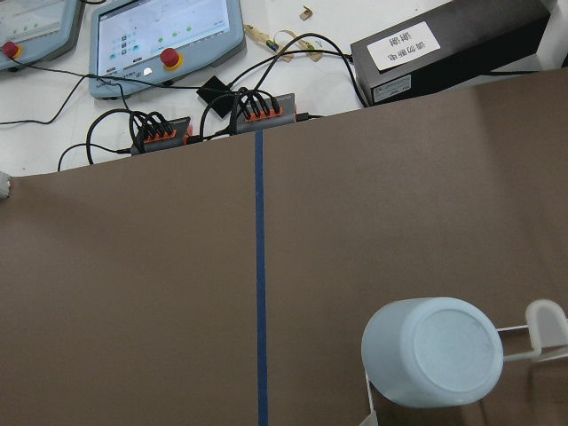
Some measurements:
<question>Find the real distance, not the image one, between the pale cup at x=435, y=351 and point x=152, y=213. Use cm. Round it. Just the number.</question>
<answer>38</answer>
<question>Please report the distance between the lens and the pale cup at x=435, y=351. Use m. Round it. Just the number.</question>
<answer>0.23</answer>
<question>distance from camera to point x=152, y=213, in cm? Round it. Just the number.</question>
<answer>51</answer>
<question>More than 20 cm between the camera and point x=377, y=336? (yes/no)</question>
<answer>yes</answer>
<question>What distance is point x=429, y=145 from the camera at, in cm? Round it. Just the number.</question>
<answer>44</answer>
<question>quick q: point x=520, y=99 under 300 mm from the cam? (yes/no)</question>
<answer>no</answer>
